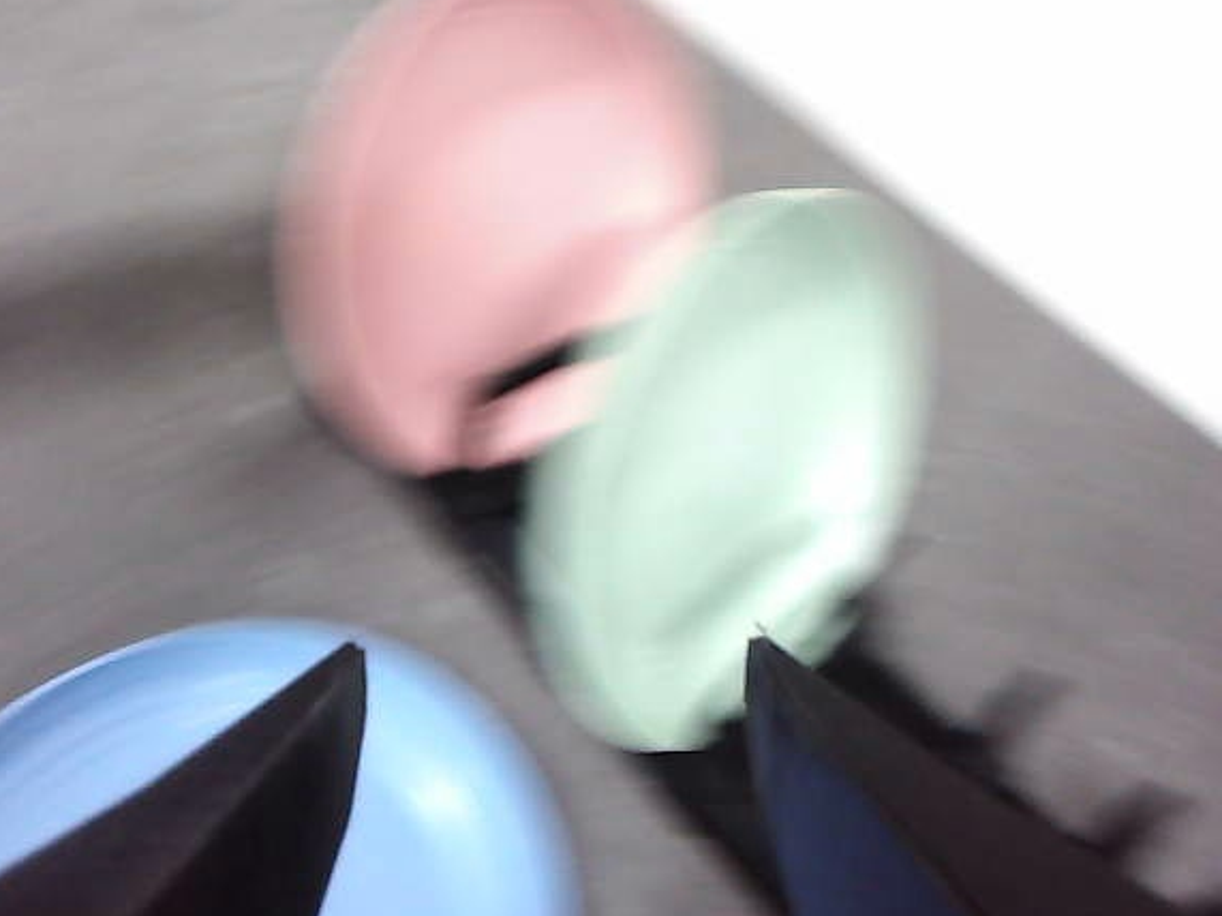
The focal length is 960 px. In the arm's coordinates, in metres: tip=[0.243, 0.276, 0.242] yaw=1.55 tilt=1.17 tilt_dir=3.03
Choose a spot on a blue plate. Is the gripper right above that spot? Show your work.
Blue plate: pixel (120, 735)
Spot straight below the gripper: below the picture
Error right in the picture ≈ -0.097 m
Error up in the picture ≈ 0.090 m
Picture right, in the arm's axes = (cos(yaw), sin(yaw)) = (cos(1.55), sin(1.55)) = (0.021, 1.000)
Picture up, in the arm's axes = (-sin(yaw), cos(yaw)) = (-1.000, 0.021)
Move = error right · picture right + error up · picture up = -0.097 · (0.021, 1.000) + 0.090 · (-1.000, 0.021) = (-0.092, -0.095) m
Goal = tip + move = (0.243, 0.276) + (-0.092, -0.095) = (0.151, 0.181) m
Distance to move = √((-0.092)² + (-0.095)²) = 0.132 m
Lined up (within 0.02 m)? 0.132 ≥ 0.02, so no
